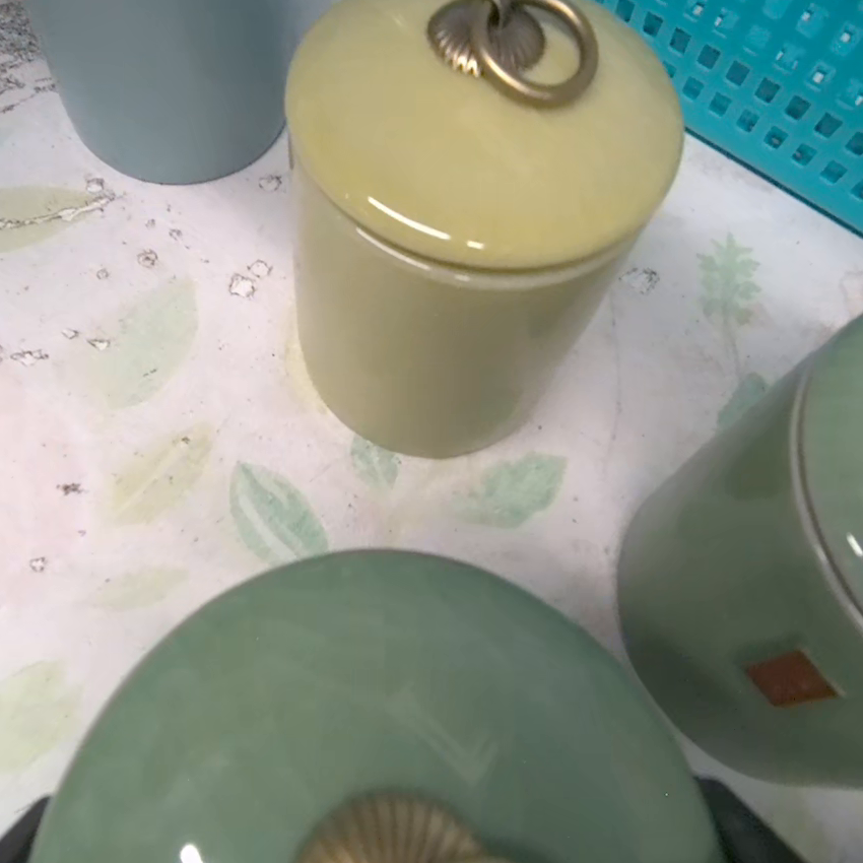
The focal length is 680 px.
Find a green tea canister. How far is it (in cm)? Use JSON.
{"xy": [326, 721], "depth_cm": 6.8}
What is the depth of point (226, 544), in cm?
18.3
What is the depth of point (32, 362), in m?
0.200
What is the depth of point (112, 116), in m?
0.210
